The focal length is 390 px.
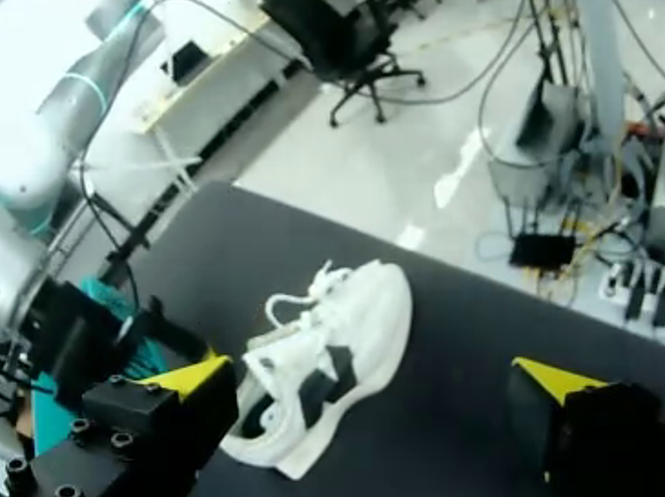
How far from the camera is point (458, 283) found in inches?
17.30

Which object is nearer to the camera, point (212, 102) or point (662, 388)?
point (662, 388)

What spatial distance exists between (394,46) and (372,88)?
921 millimetres

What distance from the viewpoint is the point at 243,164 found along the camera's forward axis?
2812 mm

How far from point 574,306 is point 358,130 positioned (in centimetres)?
169.3

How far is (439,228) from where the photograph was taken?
4.833ft

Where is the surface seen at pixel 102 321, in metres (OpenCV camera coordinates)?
(-0.193, 0.064, 0.278)

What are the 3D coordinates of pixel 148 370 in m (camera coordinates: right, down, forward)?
(-0.313, 0.209, 0.577)

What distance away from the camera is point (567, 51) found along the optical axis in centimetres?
166.1

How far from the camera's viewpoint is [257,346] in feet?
1.300

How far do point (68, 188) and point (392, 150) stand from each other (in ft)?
7.283

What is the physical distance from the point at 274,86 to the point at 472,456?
12.109 feet

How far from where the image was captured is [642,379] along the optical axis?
258 mm

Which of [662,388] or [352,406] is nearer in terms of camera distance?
[662,388]

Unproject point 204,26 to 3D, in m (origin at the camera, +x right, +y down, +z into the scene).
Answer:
(-1.147, -1.858, 2.773)

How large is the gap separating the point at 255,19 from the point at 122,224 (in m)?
2.148

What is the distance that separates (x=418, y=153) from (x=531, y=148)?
84.2 centimetres

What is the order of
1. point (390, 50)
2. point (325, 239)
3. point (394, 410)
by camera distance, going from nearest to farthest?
point (394, 410)
point (325, 239)
point (390, 50)

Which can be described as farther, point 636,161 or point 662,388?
point 636,161

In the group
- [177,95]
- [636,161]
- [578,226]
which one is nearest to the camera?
[636,161]

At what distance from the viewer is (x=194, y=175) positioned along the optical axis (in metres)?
3.251

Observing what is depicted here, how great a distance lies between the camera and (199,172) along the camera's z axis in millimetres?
3245

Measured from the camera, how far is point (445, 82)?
2087mm
